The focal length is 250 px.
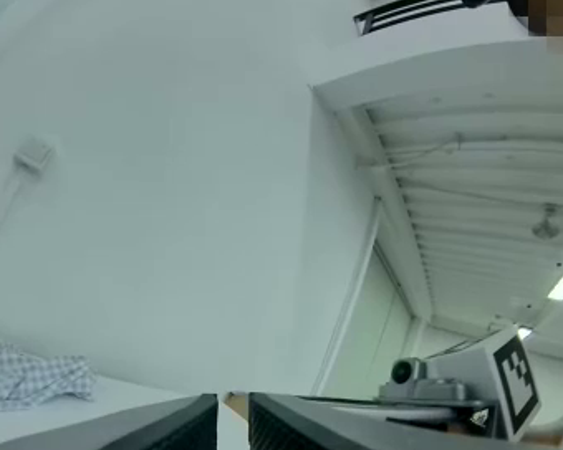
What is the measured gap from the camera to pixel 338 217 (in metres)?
1.725

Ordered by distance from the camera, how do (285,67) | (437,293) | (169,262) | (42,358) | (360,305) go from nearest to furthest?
1. (42,358)
2. (169,262)
3. (285,67)
4. (360,305)
5. (437,293)

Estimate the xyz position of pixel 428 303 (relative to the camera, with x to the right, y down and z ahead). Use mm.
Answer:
(2797, 1366, 4324)

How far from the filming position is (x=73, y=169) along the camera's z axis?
57.4 centimetres

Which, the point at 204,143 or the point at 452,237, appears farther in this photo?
the point at 452,237

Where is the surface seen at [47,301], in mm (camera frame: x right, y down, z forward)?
(-646, 190, 488)

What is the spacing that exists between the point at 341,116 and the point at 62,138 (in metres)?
1.517

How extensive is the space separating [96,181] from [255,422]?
79.0cm

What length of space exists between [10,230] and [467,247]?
361.3 centimetres

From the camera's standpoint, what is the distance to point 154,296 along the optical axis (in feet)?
2.466

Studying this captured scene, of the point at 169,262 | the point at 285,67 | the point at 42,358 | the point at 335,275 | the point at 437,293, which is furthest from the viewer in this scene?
the point at 437,293

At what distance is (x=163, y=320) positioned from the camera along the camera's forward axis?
2.526 feet

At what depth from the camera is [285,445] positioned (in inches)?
2.63

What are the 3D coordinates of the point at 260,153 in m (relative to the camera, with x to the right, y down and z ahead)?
(-0.089, -0.330, 1.145)

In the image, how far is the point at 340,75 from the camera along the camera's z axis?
134.1 centimetres

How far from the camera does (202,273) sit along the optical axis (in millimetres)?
906

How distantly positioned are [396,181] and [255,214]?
1.672 meters

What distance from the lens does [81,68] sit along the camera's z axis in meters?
0.576

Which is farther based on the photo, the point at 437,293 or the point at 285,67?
the point at 437,293

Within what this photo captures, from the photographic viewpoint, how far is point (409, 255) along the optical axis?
2948 mm

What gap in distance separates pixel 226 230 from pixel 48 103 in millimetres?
751

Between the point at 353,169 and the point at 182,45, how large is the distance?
1.398m

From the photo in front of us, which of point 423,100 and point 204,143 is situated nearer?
point 204,143
